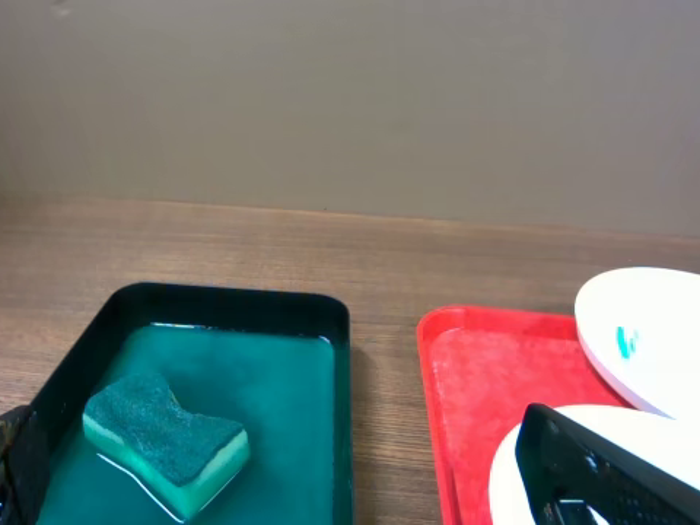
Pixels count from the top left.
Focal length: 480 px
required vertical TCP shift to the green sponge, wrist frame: 0.131 m down
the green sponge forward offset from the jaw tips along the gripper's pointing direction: 0.114 m
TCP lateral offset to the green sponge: 0.055 m to the left
